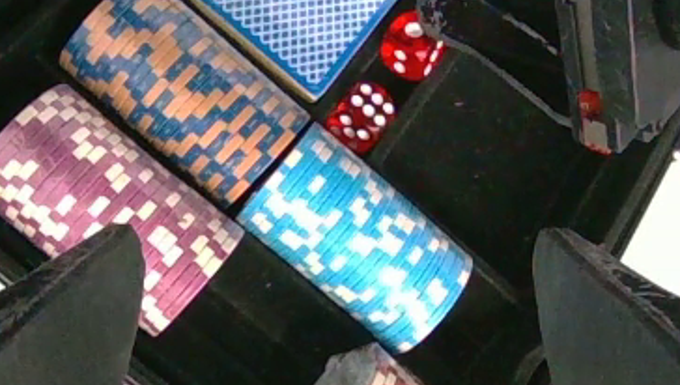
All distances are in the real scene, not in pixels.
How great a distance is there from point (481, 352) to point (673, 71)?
12.3 cm

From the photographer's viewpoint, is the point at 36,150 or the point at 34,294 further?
the point at 36,150

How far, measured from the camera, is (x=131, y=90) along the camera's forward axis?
23.0 cm

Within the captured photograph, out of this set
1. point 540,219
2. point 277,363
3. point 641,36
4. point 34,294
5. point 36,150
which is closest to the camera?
point 34,294

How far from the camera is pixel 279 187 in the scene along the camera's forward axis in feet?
0.769

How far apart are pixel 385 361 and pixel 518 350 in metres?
0.054

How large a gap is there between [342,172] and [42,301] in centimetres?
14.2

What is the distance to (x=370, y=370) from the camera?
9.17 inches

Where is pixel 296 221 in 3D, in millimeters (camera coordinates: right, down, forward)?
(-13, 8, 237)

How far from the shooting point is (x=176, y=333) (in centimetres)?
24.7

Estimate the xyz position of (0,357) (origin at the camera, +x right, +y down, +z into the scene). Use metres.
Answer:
(-0.038, 0.018, 0.091)

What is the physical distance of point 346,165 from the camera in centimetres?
24.2

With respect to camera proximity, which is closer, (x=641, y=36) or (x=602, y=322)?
(x=602, y=322)

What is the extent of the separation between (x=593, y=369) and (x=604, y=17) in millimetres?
93

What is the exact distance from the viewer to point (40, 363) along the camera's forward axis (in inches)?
4.03

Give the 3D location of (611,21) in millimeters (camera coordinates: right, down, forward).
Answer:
(61, -38, 177)

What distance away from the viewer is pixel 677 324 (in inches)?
3.80

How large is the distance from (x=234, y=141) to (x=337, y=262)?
0.047 m

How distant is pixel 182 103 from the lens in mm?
230

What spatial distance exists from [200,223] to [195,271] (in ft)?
0.046

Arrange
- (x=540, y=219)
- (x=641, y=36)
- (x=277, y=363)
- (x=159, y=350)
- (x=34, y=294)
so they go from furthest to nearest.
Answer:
(x=540, y=219) → (x=277, y=363) → (x=159, y=350) → (x=641, y=36) → (x=34, y=294)

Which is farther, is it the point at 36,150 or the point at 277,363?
the point at 277,363

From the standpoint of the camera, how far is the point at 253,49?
0.856ft
